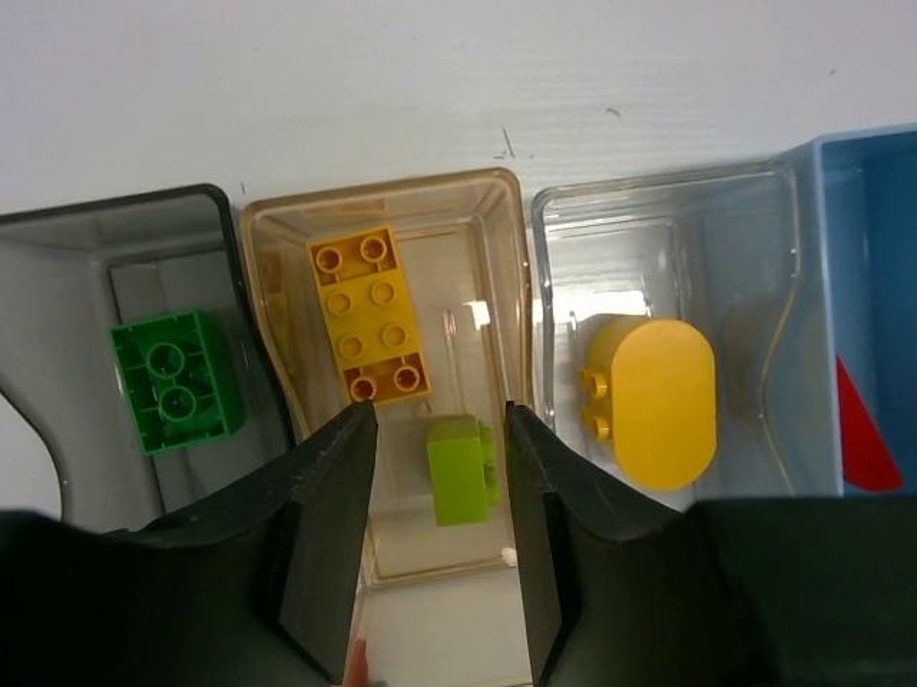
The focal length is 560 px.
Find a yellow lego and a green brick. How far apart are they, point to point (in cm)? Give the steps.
Yellow lego: at (367, 308), depth: about 20.3 cm
Green brick: at (174, 357), depth: about 20.2 cm
Gap in the image plane: about 7.2 cm
Depth gap = 20.3 - 20.2 = 0.1 cm
Distance = sqrt(gap in the image plane^2 + depth gap^2) = sqrt(7.2^2 + 0.1^2) = 7.2 cm
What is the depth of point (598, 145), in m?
0.226
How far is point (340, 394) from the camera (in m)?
0.226
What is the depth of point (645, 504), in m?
0.079
